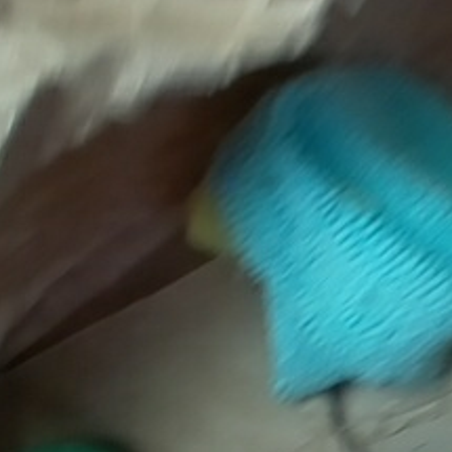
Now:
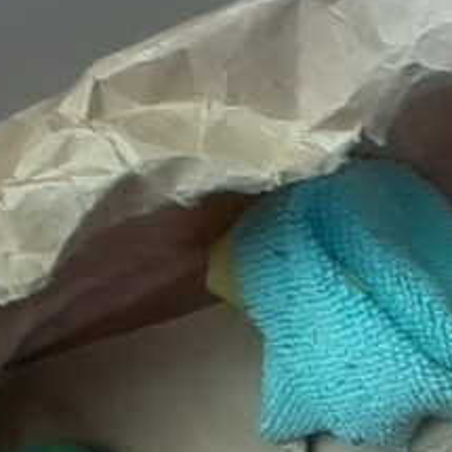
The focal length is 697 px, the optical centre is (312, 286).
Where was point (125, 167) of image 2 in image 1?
[43, 70]
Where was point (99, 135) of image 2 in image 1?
[10, 40]
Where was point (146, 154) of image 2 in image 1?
[67, 51]
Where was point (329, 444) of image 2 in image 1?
[356, 394]
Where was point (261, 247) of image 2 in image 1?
[245, 179]
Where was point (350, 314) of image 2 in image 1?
[358, 239]
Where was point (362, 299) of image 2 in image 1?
[370, 220]
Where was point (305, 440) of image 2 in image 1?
[329, 393]
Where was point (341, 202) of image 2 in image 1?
[330, 112]
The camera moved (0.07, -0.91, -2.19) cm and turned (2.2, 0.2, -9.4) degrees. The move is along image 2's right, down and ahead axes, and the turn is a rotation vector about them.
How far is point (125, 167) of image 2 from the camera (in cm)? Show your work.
In image 1: (43, 70)
Lens distortion: small
Without the rotation = (43, 70) rotated by (-2.2, -0.2, 9.4) degrees = (80, 58)
Shift in y = 58 − 167 = -109 px
Pixels from centre = 58 − 286 = -228 px
Depth = (focal length × move down − pixels from centre × move ahead) / shift = (697 × (-0.91) − (-228) × (-2.19)) / (-109) = (-634.27 − 499.32) / (-109) = -1133.59 / (-109) = 10.4 cm
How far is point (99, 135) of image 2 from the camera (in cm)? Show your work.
In image 1: (10, 40)
Lens distortion: too large to triangulate
Depth by eye ≈ 10.4 cm
